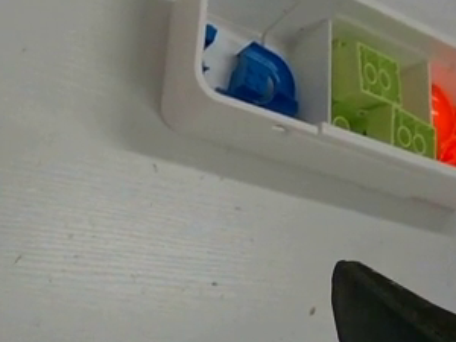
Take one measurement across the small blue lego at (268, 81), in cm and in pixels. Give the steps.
Actual size ≈ 4.1 cm
Edge pixels: (236, 66), (295, 95)
Size in pixels = √((295 - 236)² + (95 - 66)²) = 66 px
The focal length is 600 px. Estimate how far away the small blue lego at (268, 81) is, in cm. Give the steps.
Distance from the camera = focal length · actual size / size in pixels = 600 · 4.1 / 66 = 37.3 cm
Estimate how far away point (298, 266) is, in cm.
36.6
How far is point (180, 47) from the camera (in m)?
0.320
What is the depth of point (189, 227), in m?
0.335
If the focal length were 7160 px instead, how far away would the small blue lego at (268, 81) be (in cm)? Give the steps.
Distance from the camera = focal length · actual size / size in pixels = 7160 · 4.1 / 66 = 444.8 cm
